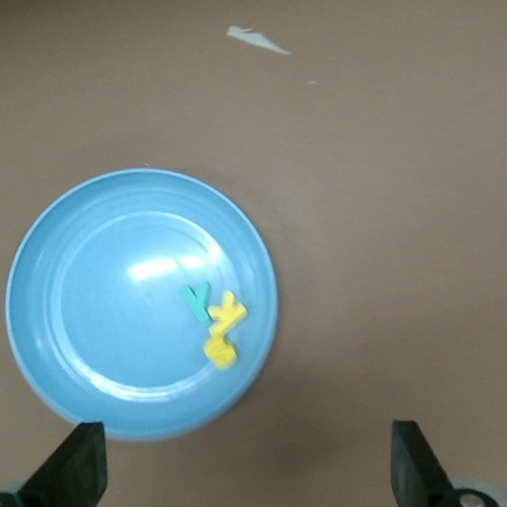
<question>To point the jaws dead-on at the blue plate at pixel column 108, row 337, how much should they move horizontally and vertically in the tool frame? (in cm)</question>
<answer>left by 12.2 cm; down by 2.4 cm</answer>
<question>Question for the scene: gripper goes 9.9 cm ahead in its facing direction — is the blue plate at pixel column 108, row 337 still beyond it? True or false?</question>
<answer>true</answer>
